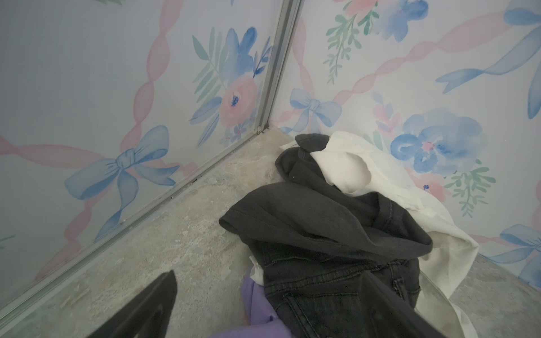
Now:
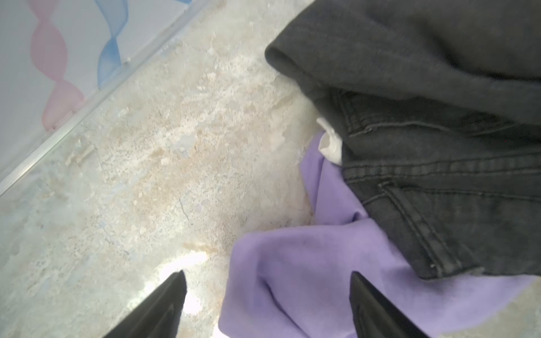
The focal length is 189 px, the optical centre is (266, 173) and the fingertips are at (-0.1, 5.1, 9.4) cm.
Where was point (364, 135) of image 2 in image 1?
[272, 265]
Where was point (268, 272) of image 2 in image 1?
out of view
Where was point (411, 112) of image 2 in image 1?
[292, 251]
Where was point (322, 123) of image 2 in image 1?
[251, 259]
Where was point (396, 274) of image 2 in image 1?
out of view
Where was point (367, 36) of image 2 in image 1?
[265, 218]
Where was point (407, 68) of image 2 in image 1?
[281, 233]
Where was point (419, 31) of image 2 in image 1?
[286, 217]
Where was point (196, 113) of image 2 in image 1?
[171, 257]
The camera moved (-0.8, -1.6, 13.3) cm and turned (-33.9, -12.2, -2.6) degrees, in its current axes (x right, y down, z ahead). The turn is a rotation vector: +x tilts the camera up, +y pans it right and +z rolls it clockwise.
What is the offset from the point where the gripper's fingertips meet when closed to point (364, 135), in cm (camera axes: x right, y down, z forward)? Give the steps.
Match in image 1: (272, 265)
Lens distortion: small
Corrected for the turn = (272, 265) rotated by (33.9, 12.2, 2.6) degrees = (310, 148)
Disparity in x = 310 − 364 = -54 px
Pixels from centre = 310 − 266 = 44 px
Depth = (focal length × move right − pixels from centre × move ahead) ÷ disparity = (189 × (-0.8) − 44 × 13.3) ÷ (-54) = (-151.2 − 585.2) ÷ (-54) = -736.4 ÷ (-54) = 13.6 cm
Right of the camera ≈ 7.1 cm
Down from the camera ≈ -2.5 cm
From the fingertips = (right, down, depth) − fingertips = (7.1, -2.5, 13.6) − (-0.1, 5.1, 9.4) = (7.2, -7.6, 4.2) cm
Between the fingers? no
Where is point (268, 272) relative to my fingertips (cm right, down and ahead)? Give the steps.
Match in image 1: out of view, so can't triangulate
Depth ≈ 12.0 cm
Right of the camera ≈ 0.1 cm
Down from the camera ≈ 5.9 cm
From the fingertips = (right, down, depth) − fingertips = (0.1, 5.9, 12.0) − (-0.1, 5.1, 9.4) = (0.2, 0.8, 2.6) cm
Between the fingers? no
